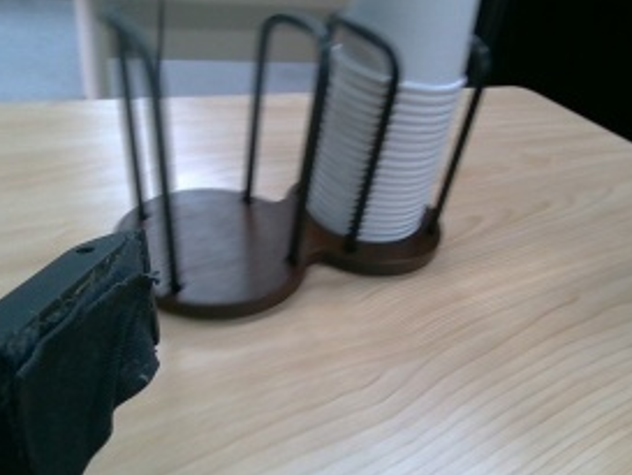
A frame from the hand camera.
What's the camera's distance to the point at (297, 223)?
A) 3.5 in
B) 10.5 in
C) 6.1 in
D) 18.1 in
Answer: B
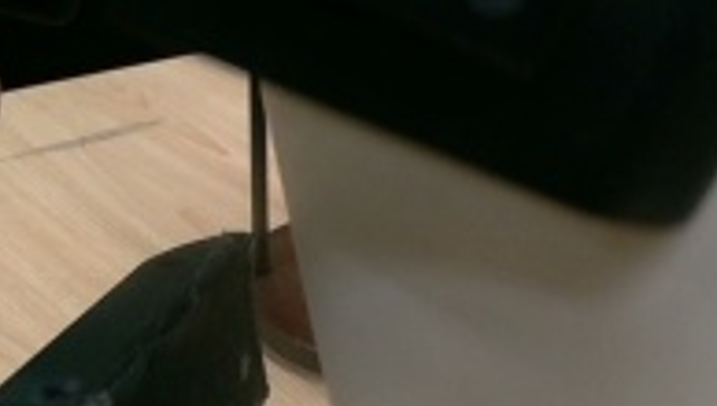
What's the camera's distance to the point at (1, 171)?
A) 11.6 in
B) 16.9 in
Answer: B
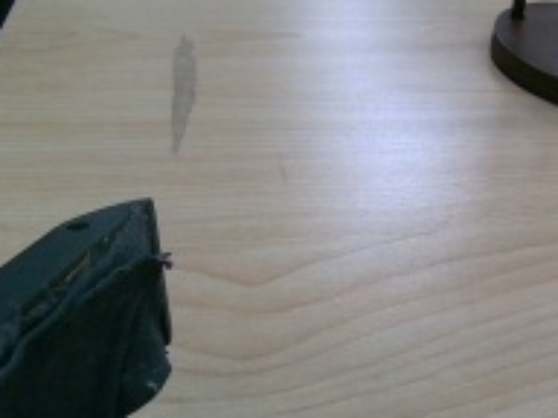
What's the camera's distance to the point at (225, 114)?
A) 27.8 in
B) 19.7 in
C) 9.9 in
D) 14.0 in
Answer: C
